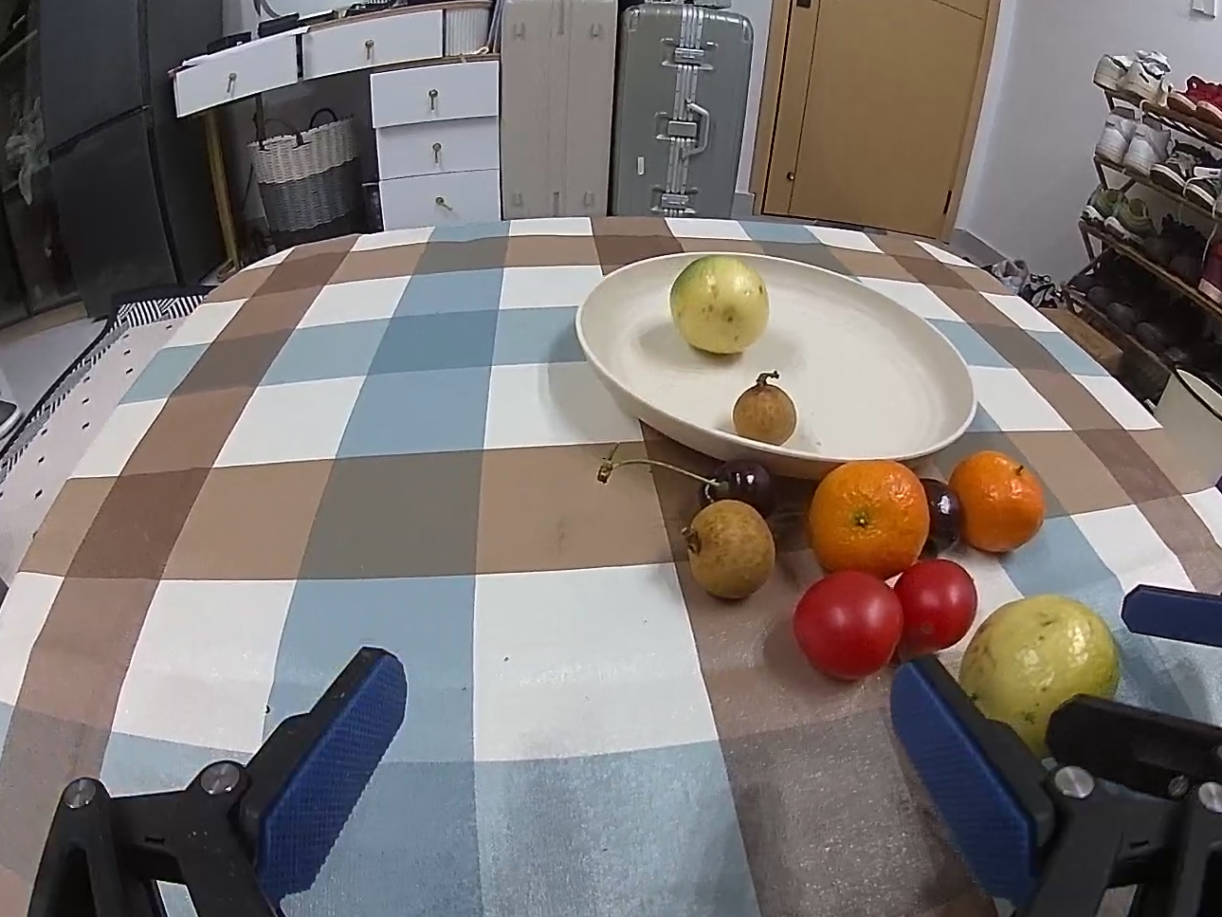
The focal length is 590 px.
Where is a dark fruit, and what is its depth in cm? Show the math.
Position in the image: (738, 479)
Edge pixels: (709, 479), (774, 491)
Span in the image = √((774 - 709)² + (491 - 479)²) = 66 px
Physical span ≈ 2.9 cm
Depth = focal length × physical span / span in the image = 590 × 2.9 / 66 = 25.9 cm
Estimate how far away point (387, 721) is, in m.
0.10
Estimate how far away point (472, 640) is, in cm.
21.2
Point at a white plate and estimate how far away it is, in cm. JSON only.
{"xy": [876, 385], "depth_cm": 36.4}
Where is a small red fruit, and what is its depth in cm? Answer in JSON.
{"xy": [849, 620], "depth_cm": 19.3}
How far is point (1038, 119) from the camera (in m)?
1.81
